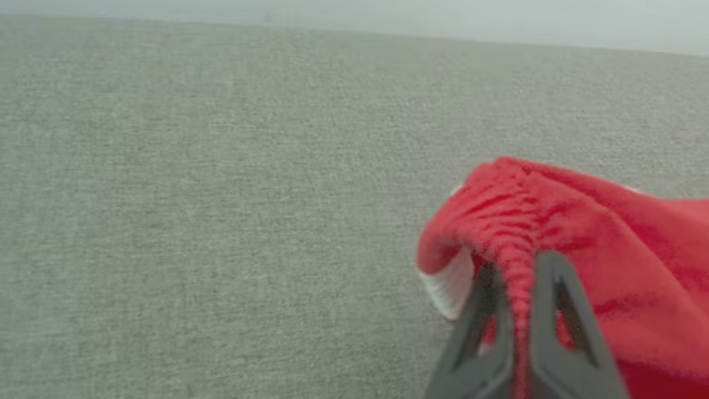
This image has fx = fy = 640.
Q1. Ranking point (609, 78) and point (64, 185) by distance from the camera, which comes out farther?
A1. Point (609, 78)

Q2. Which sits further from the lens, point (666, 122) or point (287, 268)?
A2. Point (666, 122)

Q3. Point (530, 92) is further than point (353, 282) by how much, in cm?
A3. 12.0 centimetres

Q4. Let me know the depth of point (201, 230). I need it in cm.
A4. 22.1 centimetres

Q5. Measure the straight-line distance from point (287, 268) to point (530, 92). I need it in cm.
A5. 18.1 centimetres

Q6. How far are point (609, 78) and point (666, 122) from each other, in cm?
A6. 5.5 centimetres

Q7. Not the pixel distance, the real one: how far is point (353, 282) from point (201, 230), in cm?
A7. 5.2 centimetres

